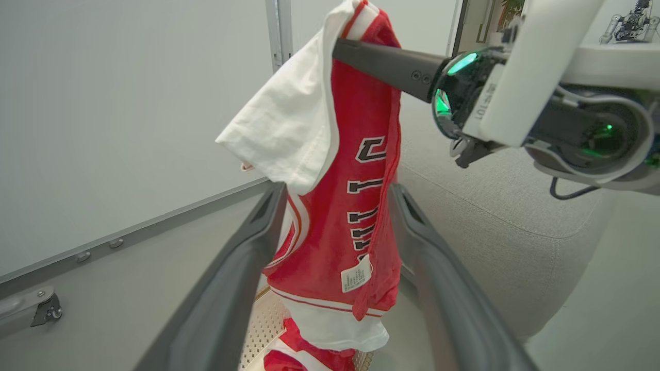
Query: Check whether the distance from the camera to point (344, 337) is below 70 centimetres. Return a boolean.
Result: true
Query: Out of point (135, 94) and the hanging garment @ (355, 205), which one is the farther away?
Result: point (135, 94)
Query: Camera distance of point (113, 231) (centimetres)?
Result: 69.6
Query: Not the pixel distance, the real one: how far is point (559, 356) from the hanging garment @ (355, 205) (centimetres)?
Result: 65.8
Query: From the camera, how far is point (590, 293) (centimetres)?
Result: 63.2
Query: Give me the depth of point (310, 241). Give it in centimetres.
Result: 26.3
